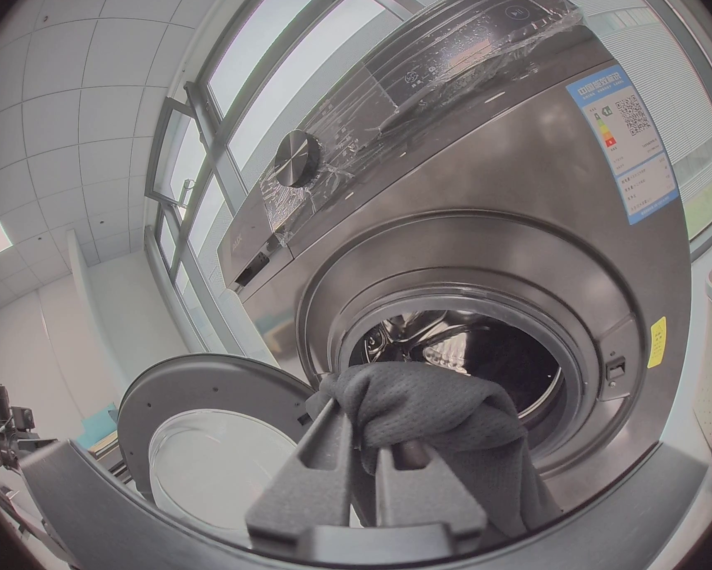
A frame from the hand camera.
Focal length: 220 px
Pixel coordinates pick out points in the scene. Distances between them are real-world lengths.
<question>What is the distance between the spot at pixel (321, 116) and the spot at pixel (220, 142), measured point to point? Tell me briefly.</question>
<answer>Just about 186.9 cm.</answer>
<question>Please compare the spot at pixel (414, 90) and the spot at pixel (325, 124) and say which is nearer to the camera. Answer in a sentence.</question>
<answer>The spot at pixel (414, 90) is closest.</answer>
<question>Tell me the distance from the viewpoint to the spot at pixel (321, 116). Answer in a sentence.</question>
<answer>I'd say 17.4 cm.</answer>
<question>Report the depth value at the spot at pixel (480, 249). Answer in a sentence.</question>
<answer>I'd say 15.9 cm.</answer>
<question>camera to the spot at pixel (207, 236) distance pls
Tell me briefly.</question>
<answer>Somewhere near 200.0 cm.</answer>
